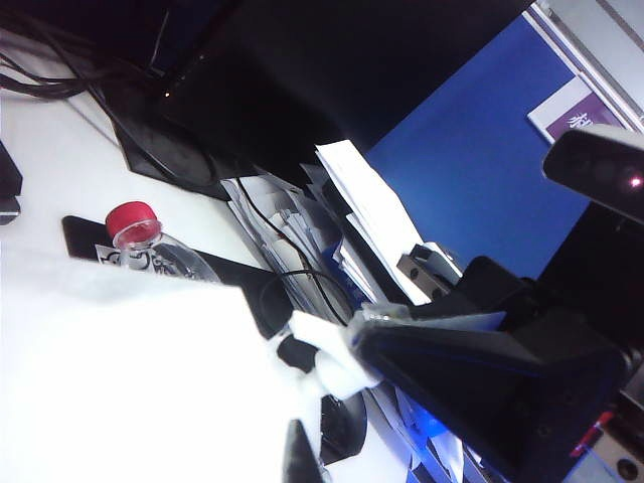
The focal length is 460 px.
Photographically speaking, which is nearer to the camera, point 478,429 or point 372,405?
point 478,429

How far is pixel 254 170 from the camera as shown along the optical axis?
625 millimetres

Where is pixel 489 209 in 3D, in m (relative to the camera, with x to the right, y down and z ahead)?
(0.235, -0.049, 0.677)

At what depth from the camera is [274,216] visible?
1.801ft

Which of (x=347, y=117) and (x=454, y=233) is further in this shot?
(x=454, y=233)

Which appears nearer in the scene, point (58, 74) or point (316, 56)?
point (58, 74)

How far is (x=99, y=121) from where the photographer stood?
0.431 metres

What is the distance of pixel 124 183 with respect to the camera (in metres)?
0.398

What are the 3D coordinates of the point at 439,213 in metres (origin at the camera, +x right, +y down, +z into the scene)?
(0.167, -0.045, 0.703)

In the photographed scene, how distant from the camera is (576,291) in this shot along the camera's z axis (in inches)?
7.07

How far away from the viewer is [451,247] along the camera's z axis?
701 mm

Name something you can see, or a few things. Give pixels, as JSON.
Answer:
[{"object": "tissue", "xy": [132, 382]}]

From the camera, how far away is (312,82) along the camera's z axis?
51.3cm

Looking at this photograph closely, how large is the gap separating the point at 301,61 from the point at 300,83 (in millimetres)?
28

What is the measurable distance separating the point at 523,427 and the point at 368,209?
35.9cm

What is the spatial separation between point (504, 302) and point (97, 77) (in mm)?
415

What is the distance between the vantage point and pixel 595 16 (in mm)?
668
